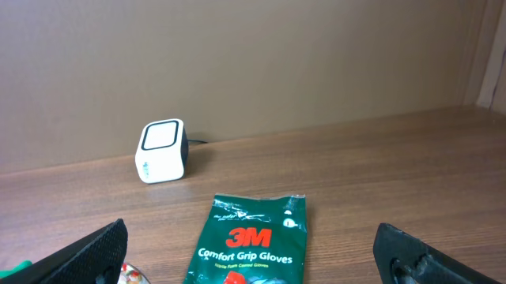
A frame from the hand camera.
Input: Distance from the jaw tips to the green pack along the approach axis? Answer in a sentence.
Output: Only counting the approach direction, the green pack is forward of the fingertip plane by 14.4 centimeters.
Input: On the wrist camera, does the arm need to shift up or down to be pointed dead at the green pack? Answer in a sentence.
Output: To point straight at the green pack, the robot's hand shifts in its camera picture down.
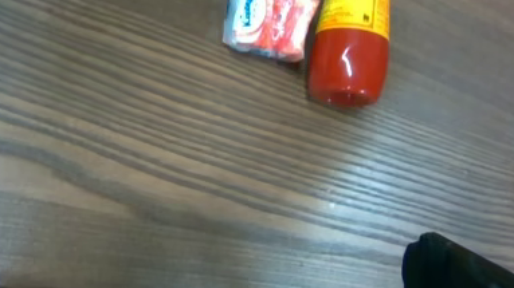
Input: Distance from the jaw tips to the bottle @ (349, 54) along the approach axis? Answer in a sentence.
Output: Only counting the approach direction, the bottle is forward of the fingertip plane by 24.6 centimeters.
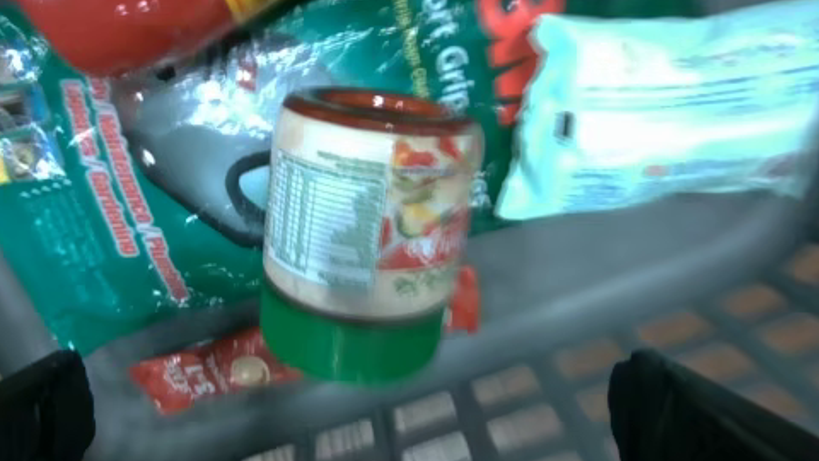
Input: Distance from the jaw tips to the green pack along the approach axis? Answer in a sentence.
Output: Only counting the approach direction, the green pack is forward of the fingertip plane by 11.3 centimeters.
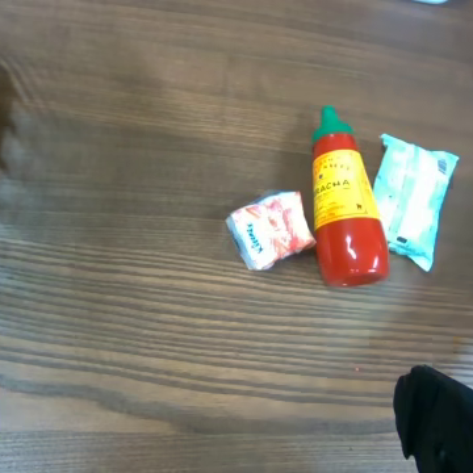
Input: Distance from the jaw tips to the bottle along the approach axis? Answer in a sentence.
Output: Only counting the approach direction, the bottle is forward of the fingertip plane by 26.2 centimeters.
